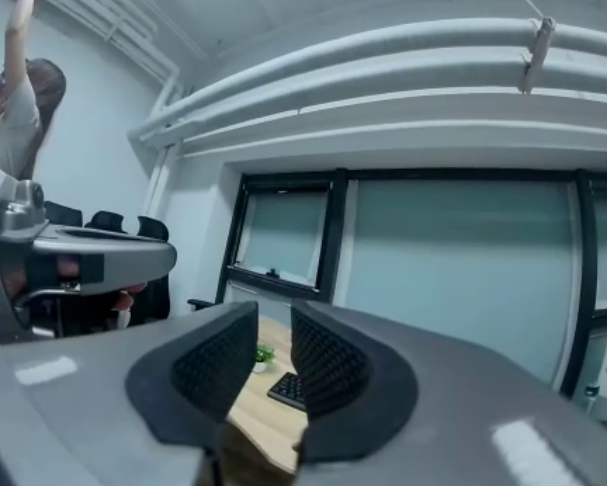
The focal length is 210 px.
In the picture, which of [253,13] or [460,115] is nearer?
[460,115]

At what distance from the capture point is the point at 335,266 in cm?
136.1

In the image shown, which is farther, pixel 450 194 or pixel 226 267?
pixel 226 267

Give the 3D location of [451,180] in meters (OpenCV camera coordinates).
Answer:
(0.939, -0.345, 1.175)

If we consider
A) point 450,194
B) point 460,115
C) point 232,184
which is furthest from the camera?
point 232,184

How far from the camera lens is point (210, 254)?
61.75 inches

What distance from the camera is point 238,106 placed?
1.093 meters

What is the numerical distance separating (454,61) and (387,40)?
330 mm

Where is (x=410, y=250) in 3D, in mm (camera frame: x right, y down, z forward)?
(646, 64, 1254)

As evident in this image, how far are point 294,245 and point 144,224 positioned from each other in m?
1.024

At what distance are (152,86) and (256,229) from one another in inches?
75.76

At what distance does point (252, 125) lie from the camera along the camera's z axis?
130.9cm

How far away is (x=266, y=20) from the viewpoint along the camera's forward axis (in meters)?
1.264

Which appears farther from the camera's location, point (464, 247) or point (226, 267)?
point (226, 267)

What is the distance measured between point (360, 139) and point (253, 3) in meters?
1.638

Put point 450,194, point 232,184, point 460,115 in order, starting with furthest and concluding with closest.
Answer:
point 232,184, point 450,194, point 460,115

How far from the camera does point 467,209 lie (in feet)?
3.699

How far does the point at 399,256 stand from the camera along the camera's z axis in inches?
50.33

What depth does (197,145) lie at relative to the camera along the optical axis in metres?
1.656

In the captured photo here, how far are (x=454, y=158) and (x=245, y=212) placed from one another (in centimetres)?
155.0

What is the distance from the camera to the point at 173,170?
1.752 m

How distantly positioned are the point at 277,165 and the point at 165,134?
1.076m

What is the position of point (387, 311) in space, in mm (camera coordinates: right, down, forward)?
(499, 418, 1275)
